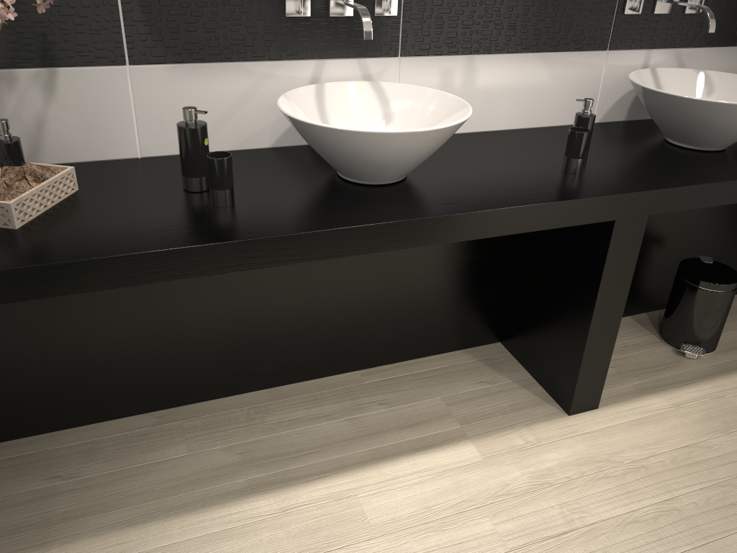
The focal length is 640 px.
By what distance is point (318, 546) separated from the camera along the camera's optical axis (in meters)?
1.75

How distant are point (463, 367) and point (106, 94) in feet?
5.19

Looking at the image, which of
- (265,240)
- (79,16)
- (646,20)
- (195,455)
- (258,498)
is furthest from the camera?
(646,20)

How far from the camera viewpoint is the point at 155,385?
2153mm

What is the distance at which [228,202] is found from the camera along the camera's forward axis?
1664 millimetres

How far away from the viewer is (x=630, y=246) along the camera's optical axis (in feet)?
6.50

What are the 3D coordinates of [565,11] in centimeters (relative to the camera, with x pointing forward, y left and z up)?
(228, -70, 87)

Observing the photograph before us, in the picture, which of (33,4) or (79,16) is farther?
(79,16)

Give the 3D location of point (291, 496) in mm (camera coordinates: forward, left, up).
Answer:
(1897, 230, -716)

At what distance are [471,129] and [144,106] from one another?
3.75ft

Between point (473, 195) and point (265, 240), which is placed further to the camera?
point (473, 195)

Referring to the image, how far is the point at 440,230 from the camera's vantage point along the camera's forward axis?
5.55 ft

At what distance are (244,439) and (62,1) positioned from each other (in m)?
1.41

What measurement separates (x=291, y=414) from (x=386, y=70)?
3.99 feet

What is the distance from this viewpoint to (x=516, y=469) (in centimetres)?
203

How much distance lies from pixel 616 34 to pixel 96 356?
2164 millimetres

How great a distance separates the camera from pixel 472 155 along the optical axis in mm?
2121

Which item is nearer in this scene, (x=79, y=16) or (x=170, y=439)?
(x=79, y=16)

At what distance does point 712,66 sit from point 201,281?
2.22 meters

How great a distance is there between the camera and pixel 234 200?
168 cm

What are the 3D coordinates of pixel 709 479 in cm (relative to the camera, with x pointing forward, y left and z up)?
(202, -108, -71)

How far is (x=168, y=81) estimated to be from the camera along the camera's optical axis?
6.26 feet

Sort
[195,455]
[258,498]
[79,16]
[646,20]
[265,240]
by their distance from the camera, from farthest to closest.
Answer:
[646,20]
[195,455]
[258,498]
[79,16]
[265,240]
